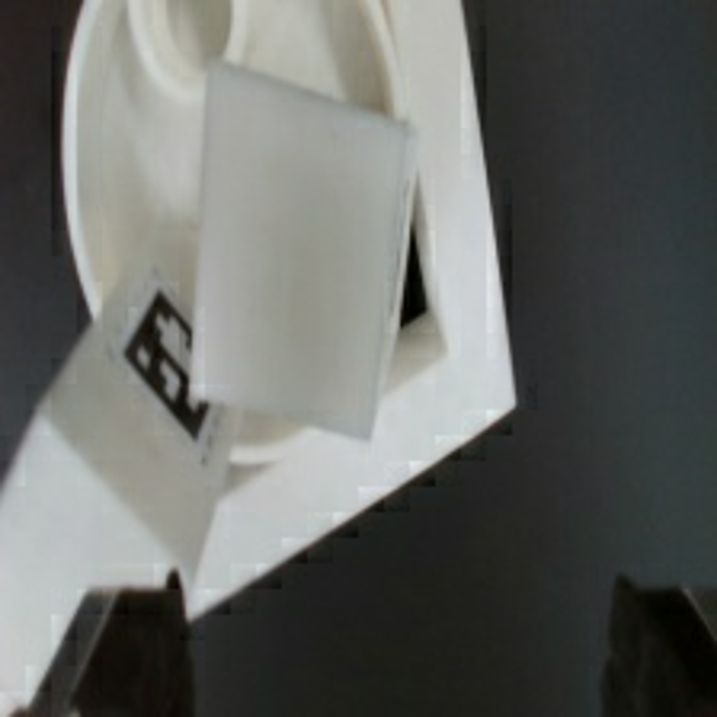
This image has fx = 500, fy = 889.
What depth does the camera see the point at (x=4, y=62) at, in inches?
Approximately 6.5 in.
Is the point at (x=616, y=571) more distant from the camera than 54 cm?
no
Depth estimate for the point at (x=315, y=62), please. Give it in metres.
Estimated at 0.170 m.
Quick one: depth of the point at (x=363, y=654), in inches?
Estimated at 8.8 in.
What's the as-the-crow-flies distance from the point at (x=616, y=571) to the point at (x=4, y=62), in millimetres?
Estimated: 268 mm.
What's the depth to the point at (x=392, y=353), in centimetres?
About 18.9 cm.
